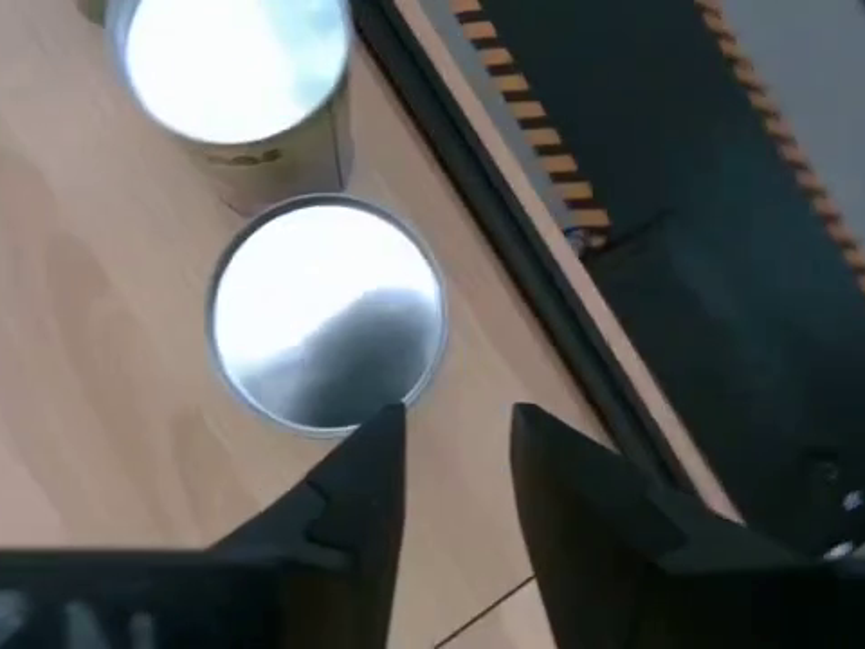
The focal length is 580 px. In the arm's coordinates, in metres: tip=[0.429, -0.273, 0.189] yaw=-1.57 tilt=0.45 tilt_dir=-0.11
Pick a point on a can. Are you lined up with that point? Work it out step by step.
Can: at (231, 63)
Spot straight below the gripper: (410, 396)
Offset right in the picture ≈ -0.057 m
Offset up in the picture ≈ 0.096 m
Picture right, in the arm's axes = (cos(yaw), sin(yaw)) = (cos(-1.57), sin(-1.57)) = (0.001, -1.000)
Picture up, in the arm's axes = (-sin(yaw), cos(yaw)) = (1.000, 0.001)
Move = offset right · picture right + offset up · picture up = -0.057 · (0.001, -1.000) + 0.096 · (1.000, 0.001) = (0.096, 0.057) m
New position = tip + move = (0.429, -0.273) + (0.096, 0.057) = (0.525, -0.216) m
Distance to move = √(0.096² + 0.057²) = 0.112 m
Lined up (within 0.02 m)? 0.112 ≥ 0.02, so no
